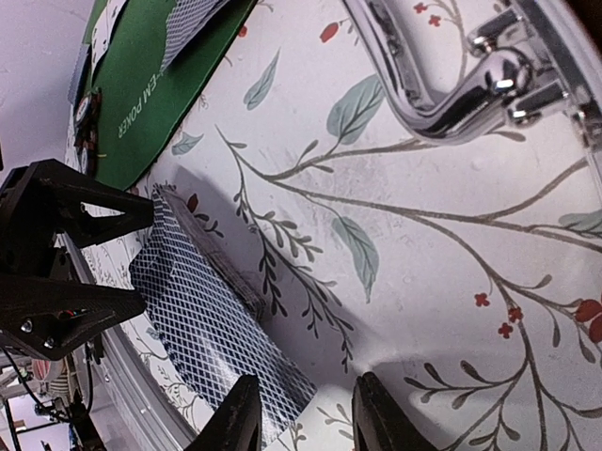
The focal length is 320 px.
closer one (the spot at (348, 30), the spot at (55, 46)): spot at (348, 30)
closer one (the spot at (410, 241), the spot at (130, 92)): spot at (410, 241)
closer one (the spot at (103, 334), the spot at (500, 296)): spot at (500, 296)
